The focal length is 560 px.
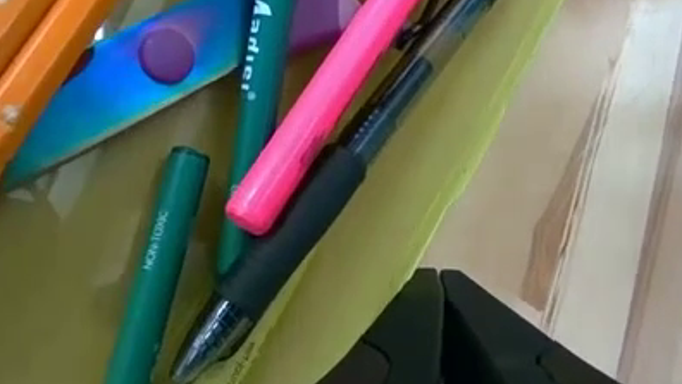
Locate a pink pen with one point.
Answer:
(353, 52)

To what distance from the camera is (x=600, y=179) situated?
198 millimetres

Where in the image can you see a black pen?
(338,183)

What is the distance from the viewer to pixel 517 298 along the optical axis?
0.167 m

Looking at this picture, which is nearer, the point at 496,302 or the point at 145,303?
the point at 496,302

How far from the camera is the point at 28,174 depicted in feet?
0.351

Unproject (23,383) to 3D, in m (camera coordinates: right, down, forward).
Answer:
(-0.059, 0.036, 0.108)

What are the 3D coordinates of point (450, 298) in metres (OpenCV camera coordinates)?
(0.018, 0.017, 0.090)

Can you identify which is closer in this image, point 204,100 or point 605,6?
point 204,100

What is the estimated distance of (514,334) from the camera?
75 mm

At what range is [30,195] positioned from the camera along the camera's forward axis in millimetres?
113

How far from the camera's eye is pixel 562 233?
0.183 metres

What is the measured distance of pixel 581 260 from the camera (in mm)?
185

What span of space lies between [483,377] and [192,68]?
0.282ft

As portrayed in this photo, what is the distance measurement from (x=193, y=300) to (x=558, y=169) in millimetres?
127

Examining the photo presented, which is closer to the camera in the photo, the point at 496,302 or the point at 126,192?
the point at 496,302

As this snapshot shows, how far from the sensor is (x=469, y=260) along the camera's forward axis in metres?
0.162

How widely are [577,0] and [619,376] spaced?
0.140 meters

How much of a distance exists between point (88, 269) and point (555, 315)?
0.443 ft
